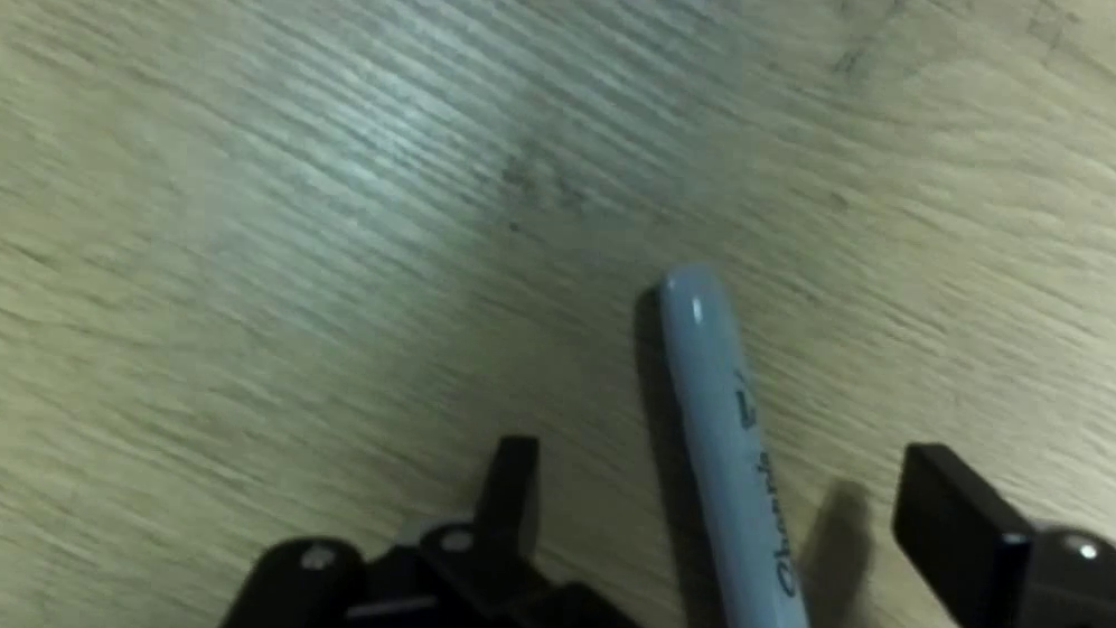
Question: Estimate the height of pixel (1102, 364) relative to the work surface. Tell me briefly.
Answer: Its height is 0 mm.

